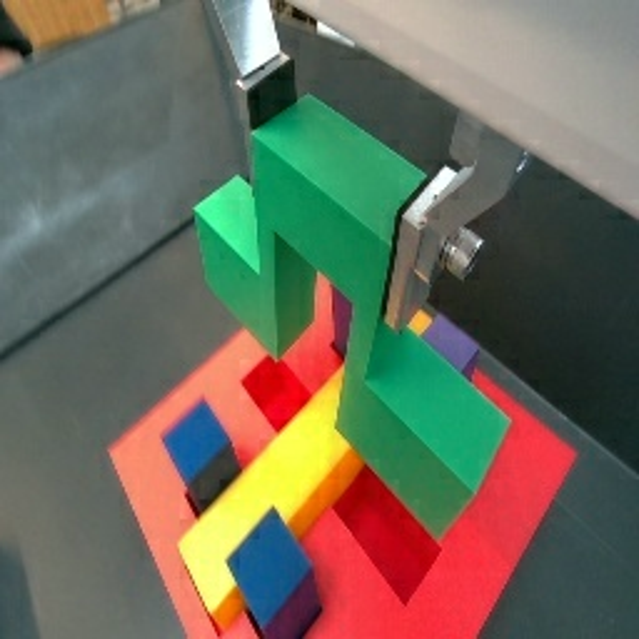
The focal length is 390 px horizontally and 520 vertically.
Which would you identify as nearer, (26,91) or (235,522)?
(235,522)

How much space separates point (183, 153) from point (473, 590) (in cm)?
48.0

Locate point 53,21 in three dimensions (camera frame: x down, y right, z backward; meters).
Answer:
(-1.251, -1.451, -2.163)

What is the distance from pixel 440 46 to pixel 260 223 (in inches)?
4.03

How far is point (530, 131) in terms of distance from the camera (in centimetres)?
6.7

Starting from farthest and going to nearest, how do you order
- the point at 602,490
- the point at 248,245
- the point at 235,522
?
the point at 602,490 > the point at 235,522 > the point at 248,245

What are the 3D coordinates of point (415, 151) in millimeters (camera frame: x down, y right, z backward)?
(-118, 96, -363)

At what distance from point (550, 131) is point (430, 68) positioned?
23 mm

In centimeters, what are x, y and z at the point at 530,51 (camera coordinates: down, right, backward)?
(-3.2, 3.5, -6.2)

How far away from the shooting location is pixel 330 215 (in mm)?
129

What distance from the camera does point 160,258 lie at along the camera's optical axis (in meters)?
0.478

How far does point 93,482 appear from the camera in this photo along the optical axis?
33.3 centimetres

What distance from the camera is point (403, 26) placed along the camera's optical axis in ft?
0.244

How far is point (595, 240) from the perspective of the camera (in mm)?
270

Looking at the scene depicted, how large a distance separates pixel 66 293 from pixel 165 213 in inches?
5.29

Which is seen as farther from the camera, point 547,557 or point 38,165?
point 38,165

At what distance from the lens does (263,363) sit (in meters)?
0.317

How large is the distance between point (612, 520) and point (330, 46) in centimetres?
39.7

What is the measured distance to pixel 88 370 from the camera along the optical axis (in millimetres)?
398

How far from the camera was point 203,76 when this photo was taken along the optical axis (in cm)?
53.0

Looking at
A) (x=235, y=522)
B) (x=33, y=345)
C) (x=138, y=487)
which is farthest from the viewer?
(x=33, y=345)

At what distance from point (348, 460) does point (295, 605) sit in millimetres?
75

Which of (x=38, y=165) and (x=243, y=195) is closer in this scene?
(x=243, y=195)
